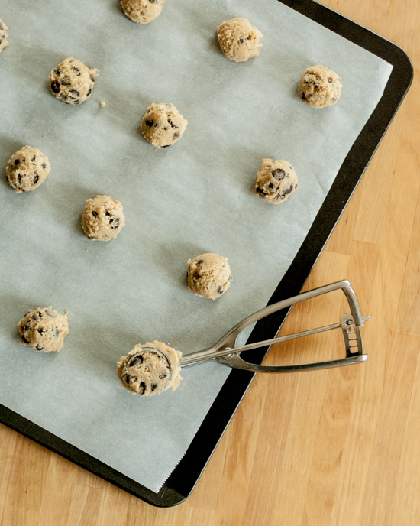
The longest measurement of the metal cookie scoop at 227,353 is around 19.9 centimetres.
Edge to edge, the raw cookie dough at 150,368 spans 4.8 centimetres.
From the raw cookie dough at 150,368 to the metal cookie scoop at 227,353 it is 6.1 centimetres.
